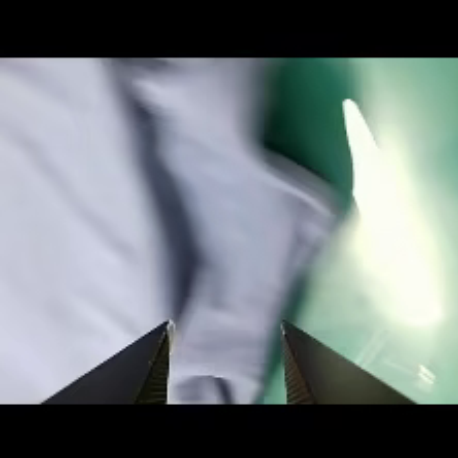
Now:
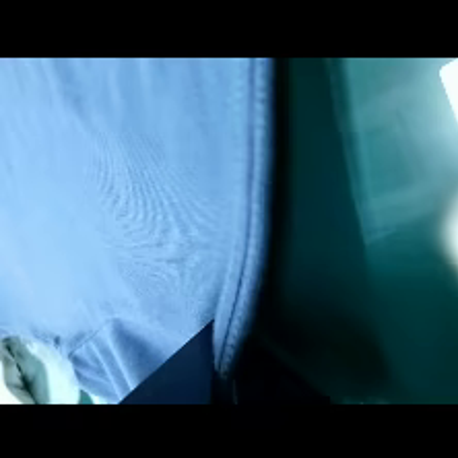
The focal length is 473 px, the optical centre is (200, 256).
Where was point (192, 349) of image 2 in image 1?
on the gripper
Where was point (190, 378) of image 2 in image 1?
on the gripper
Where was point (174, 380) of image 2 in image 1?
on the gripper
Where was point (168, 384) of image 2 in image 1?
on the gripper
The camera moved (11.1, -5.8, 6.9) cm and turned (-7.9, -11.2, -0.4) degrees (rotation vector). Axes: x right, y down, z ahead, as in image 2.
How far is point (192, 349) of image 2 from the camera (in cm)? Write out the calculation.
In image 1: it moves with the camera, so can't triangulate
Estimated depth: about 13.7 cm
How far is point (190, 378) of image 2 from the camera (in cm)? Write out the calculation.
In image 1: it moves with the camera, so can't triangulate
Estimated depth: about 11.9 cm
